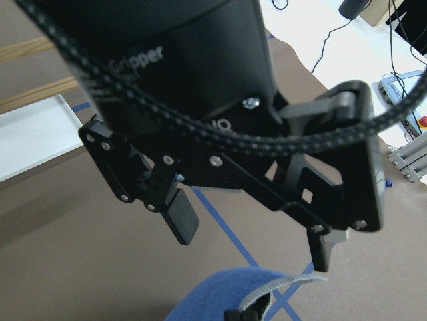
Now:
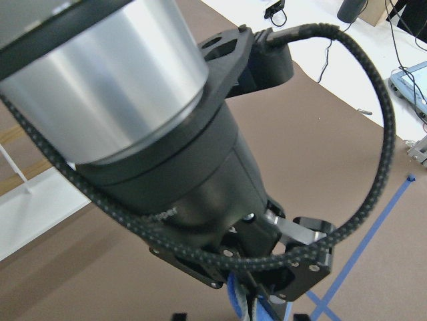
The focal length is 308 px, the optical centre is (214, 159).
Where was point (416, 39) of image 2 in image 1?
[411, 48]
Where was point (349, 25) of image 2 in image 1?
[349, 21]
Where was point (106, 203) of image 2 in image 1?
moved
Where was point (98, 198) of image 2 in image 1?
moved
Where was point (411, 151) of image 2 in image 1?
[392, 156]
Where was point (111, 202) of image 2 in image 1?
moved
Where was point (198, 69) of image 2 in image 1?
out of view
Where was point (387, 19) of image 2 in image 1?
[387, 22]
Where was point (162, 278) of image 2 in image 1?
[117, 253]
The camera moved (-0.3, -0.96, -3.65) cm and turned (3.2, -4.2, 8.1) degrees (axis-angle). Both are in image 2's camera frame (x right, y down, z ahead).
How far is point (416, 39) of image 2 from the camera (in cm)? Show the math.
In image 1: (411, 48)
Lens distortion: small
Without the rotation = (411, 48) rotated by (-3.2, 4.2, -8.1) degrees = (422, 33)
Disparity in x = 422 - 416 = 6 px, too small to triangulate
Depth ≈ 112.4 cm
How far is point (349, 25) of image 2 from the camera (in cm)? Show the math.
In image 1: (349, 21)
Lens distortion: small
Without the rotation = (349, 21) rotated by (-3.2, 4.2, -8.1) degrees = (353, 18)
Disparity in y = 18 - 25 = -7 px, too small to triangulate
Depth ≈ 112.7 cm
